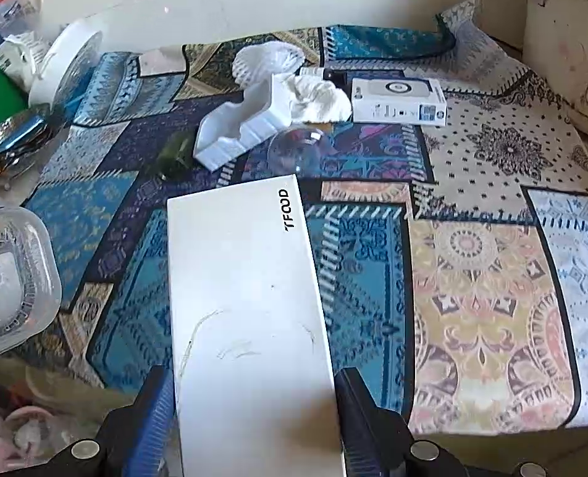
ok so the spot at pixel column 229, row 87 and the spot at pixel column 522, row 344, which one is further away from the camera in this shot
the spot at pixel column 229, row 87
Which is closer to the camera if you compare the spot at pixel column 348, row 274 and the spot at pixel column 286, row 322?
the spot at pixel column 286, row 322
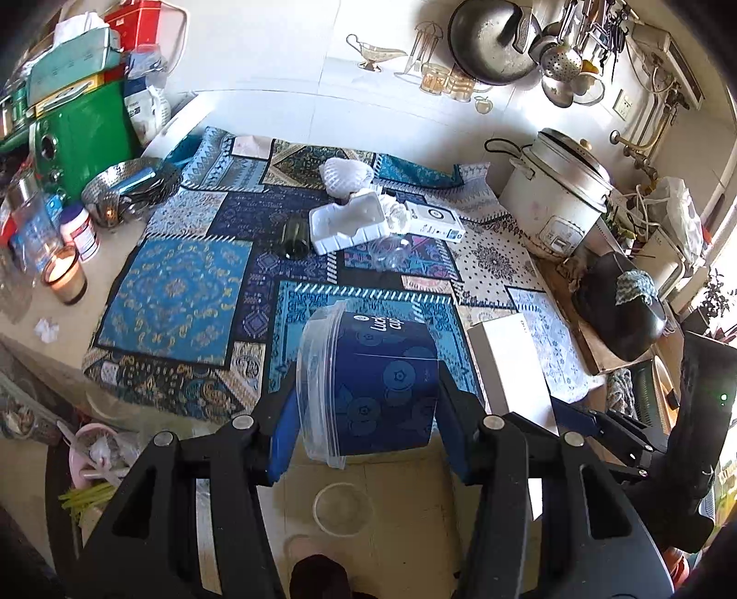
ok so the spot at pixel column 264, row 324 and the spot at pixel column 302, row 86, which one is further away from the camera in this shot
the spot at pixel column 302, row 86
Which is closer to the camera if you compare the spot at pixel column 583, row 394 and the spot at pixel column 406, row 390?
the spot at pixel column 406, row 390
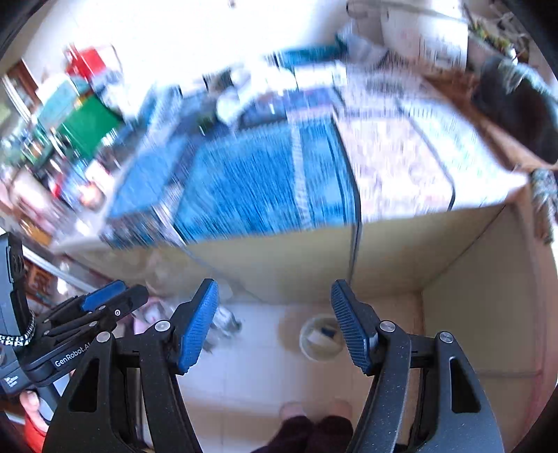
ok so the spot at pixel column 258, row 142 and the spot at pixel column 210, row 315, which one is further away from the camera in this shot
the spot at pixel column 258, row 142
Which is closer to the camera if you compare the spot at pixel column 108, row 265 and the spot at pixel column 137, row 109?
the spot at pixel column 137, row 109
